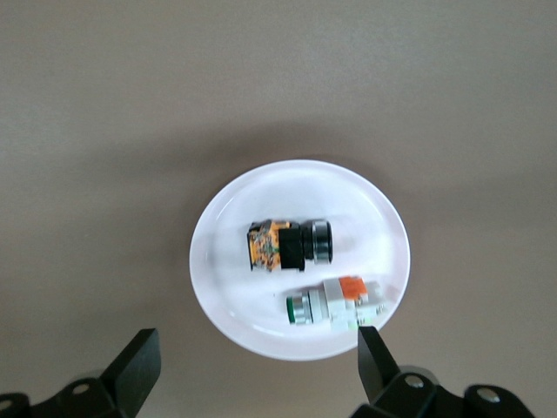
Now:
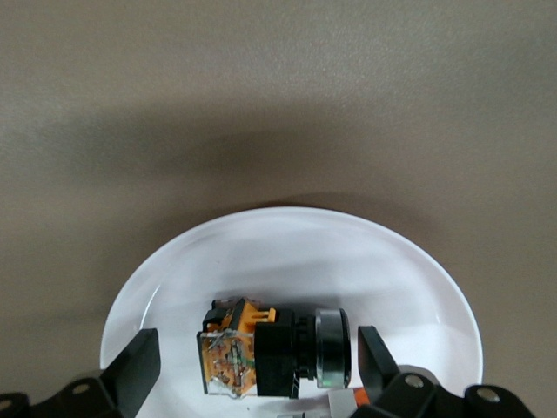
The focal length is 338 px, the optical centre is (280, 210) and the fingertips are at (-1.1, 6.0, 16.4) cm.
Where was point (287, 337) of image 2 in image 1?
[296, 235]
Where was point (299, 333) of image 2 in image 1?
[303, 233]
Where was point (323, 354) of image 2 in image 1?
[317, 243]
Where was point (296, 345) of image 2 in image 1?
[301, 239]
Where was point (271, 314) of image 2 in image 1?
[287, 224]
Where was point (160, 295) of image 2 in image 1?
[221, 221]
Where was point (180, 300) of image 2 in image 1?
[233, 223]
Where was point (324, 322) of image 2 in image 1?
[317, 228]
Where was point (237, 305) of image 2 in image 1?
[267, 222]
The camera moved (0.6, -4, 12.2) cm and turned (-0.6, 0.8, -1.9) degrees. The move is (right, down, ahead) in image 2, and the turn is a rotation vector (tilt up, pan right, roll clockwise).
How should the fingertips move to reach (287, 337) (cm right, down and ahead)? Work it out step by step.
Match in image 1: (296, 235)
Lens distortion: small
Without the rotation = (296, 235) rotated by (0.6, -0.8, 1.9) degrees = (290, 232)
Disparity in y = 232 - 337 = -105 px
Pixels from centre = 232 - 210 = 22 px
Depth = (focal length * move down - pixels from centre * move ahead) / disparity = (338 * (-4) - 22 * 12.2) / (-105) = (-1352 - 268.4) / (-105) = -1620.4 / (-105) = 15.4 cm
Right of the camera = (x - centre x) * depth / focal length = (287 - 280) * 15.4 / 338 = 0.3 cm
Down from the camera = (y - centre y) * depth / focal length = (337 - 210) * 15.4 / 338 = 5.8 cm
From the fingertips = (right, down, depth) - fingertips = (0.3, 5.8, 15.4) - (-1.1, 6.0, 16.4) = (1.4, -0.2, -1.0) cm
Between the fingers? yes
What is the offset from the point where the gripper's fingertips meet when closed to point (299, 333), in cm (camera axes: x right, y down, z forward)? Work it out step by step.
Match in image 1: (303, 233)
Lens distortion: small
Without the rotation = (303, 233) rotated by (0.6, -0.8, 1.9) degrees = (298, 230)
Disparity in y = 230 - 333 = -103 px
Pixels from centre = 230 - 210 = 20 px
Depth = (focal length * move down - pixels from centre * move ahead) / disparity = (338 * (-4) - 20 * 12.2) / (-103) = (-1352 - 244) / (-103) = -1596 / (-103) = 15.5 cm
Right of the camera = (x - centre x) * depth / focal length = (299 - 280) * 15.5 / 338 = 0.9 cm
Down from the camera = (y - centre y) * depth / focal length = (333 - 210) * 15.5 / 338 = 5.6 cm
From the fingertips = (right, down, depth) - fingertips = (0.9, 5.6, 15.5) - (-1.1, 6.0, 16.4) = (2.0, -0.4, -0.9) cm
Between the fingers? yes
